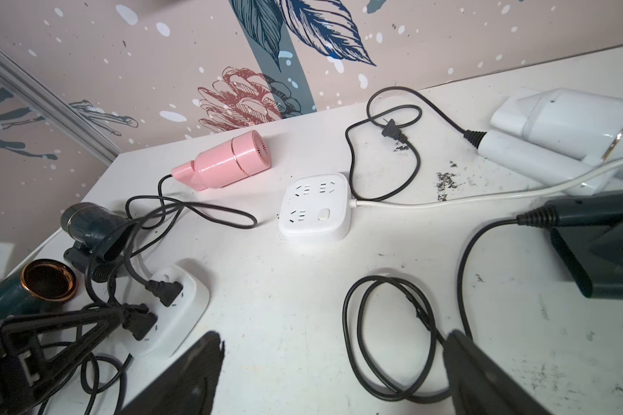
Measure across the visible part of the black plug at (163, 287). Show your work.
Physical span ≈ 3.7 cm
Opposite edges: (154, 280), (176, 297)
Apparent span = sqrt((176 - 154)^2 + (297 - 280)^2) = 28 px
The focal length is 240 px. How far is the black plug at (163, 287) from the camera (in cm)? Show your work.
Distance = focal length * physical span / apparent span = 240 * 3.7 / 28 = 31.7 cm
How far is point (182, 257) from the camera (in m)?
0.395
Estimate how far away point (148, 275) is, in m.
0.394
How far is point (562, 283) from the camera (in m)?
0.232
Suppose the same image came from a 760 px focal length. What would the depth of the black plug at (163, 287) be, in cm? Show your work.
Distance = focal length * physical span / apparent span = 760 * 3.7 / 28 = 100.4 cm
